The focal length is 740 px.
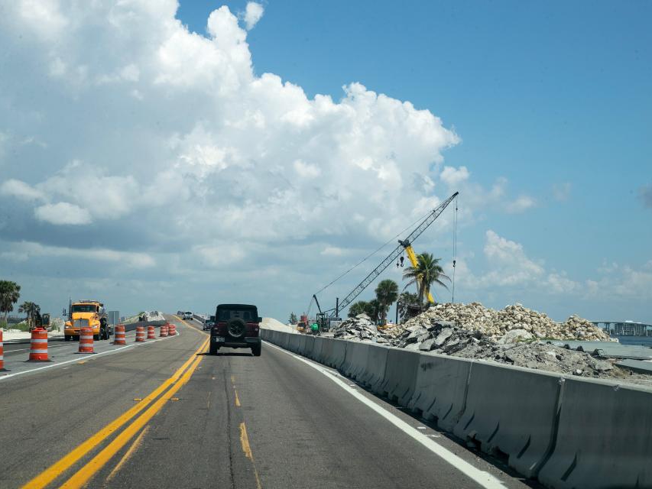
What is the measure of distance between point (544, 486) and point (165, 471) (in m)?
3.78

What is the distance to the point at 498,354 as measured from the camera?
24856 millimetres

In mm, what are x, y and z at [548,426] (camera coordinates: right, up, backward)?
(2237, -1835, -7409)

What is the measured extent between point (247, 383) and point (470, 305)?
2128 inches

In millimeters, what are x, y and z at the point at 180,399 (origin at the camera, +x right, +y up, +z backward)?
(-2678, -2857, -13658)

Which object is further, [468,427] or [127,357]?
[127,357]

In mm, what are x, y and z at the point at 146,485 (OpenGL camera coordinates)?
(-1671, -2246, -6933)

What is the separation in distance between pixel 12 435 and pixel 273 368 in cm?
1404

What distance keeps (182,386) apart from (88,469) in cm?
887

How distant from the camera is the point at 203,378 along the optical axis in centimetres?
1856

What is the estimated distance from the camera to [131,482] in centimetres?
704

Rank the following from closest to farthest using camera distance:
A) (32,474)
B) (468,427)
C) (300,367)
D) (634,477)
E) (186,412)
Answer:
(634,477) < (32,474) < (468,427) < (186,412) < (300,367)

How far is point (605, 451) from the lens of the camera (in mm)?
6106

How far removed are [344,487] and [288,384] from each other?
10677mm

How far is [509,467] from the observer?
8078 millimetres

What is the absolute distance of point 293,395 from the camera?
15.1 m

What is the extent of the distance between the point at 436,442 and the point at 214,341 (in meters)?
21.4

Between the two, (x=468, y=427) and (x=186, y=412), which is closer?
(x=468, y=427)

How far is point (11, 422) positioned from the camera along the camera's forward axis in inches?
419

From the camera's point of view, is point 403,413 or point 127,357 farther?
point 127,357

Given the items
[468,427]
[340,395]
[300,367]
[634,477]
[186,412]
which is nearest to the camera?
[634,477]

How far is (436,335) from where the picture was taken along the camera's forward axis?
3780 cm

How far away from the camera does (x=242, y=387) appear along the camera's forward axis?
16399mm
